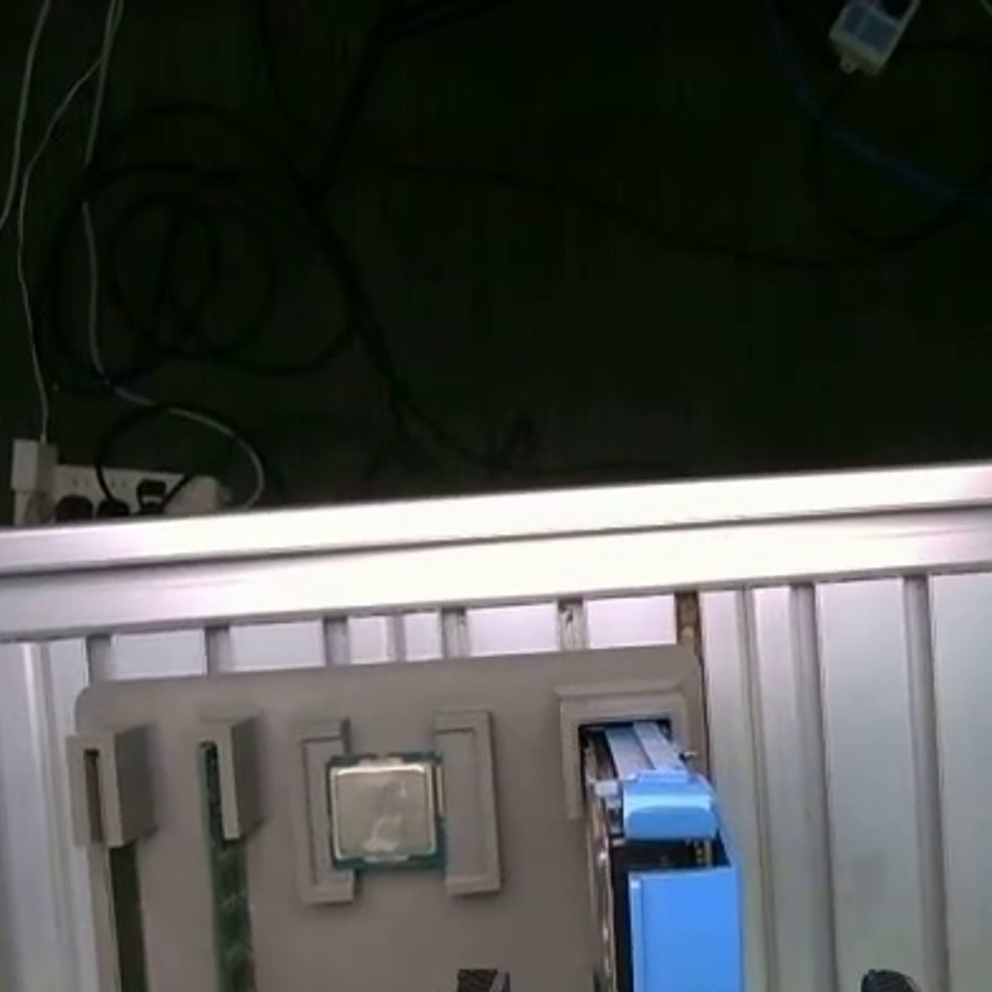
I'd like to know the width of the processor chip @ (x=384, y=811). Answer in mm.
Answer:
about 35 mm
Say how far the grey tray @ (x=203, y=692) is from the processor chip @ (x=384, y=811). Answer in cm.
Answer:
about 7.3 cm
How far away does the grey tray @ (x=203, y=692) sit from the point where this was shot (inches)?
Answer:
about 12.9 in
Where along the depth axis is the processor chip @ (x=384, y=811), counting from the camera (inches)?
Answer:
about 12.6 in
